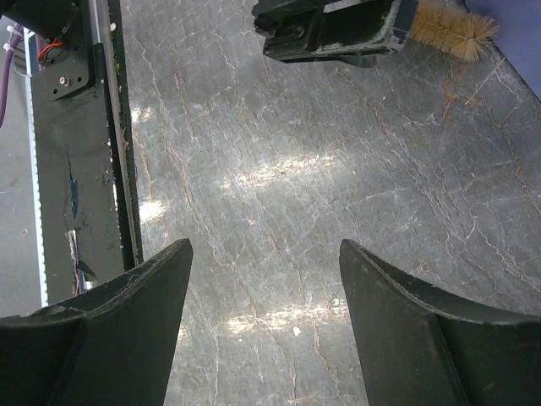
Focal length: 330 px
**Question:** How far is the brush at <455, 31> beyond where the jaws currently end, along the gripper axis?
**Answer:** 15.2 cm

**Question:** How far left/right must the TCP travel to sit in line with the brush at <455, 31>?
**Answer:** right: 13.0 cm

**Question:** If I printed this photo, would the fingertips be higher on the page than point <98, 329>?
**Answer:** yes

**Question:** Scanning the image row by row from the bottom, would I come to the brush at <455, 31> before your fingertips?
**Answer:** no

